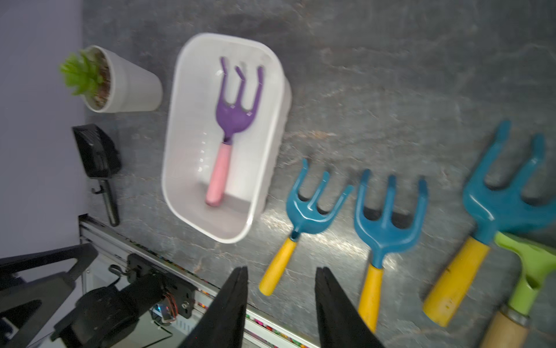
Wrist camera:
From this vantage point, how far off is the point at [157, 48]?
0.356 m
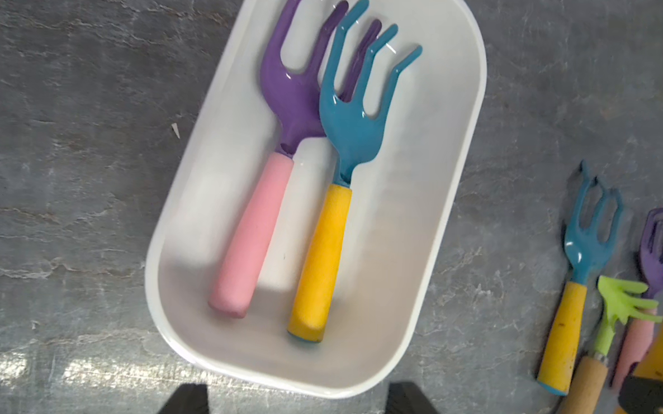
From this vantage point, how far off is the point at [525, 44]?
0.376 m
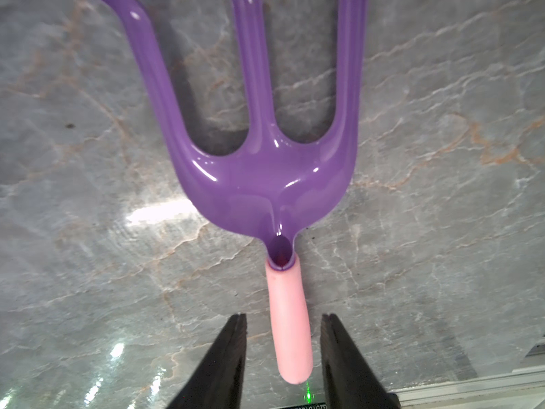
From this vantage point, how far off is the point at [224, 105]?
0.084 m
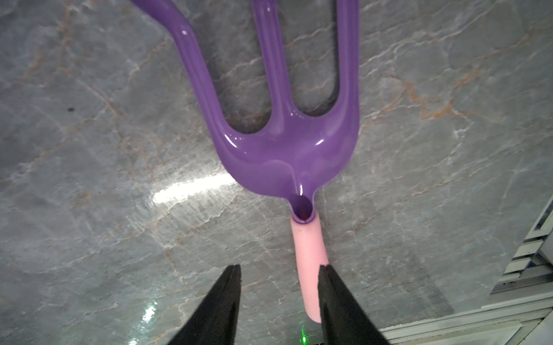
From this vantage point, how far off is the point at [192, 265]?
0.147 m
